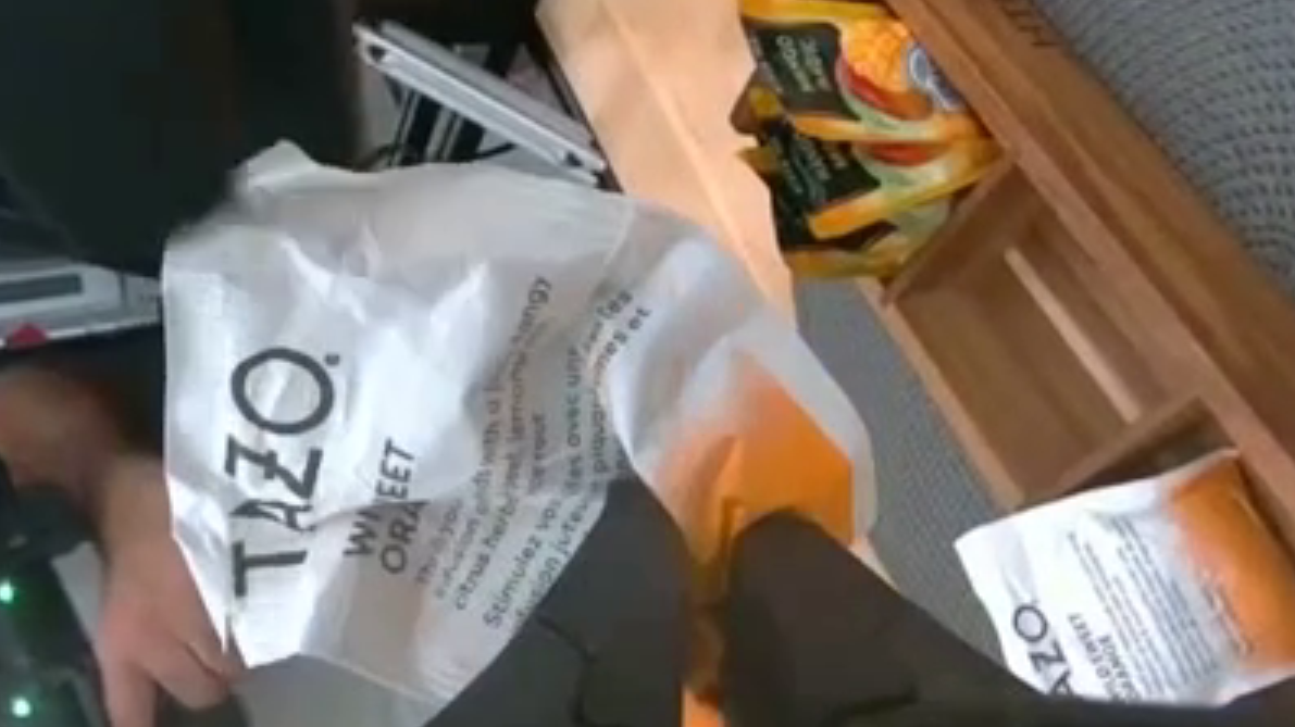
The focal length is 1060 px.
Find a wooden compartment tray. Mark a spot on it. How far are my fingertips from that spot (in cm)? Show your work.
Where the fingertips would meet: at (678, 529), depth ≈ 10.9 cm
Wooden compartment tray: at (1113, 347), depth ≈ 31.3 cm
Ahead = object depth − fingertip depth = 31.3 − 10.9 = 20.4 cm
Right of the fingertips ≈ 15.0 cm
Down from the fingertips ≈ -1.9 cm
Total distance = √(ahead² + right² + down²) = √(20.4² + 15.0² + (-1.9)²) = 25.4 cm
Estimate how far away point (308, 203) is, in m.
0.104
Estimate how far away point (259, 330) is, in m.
0.104
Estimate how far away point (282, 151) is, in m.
0.106
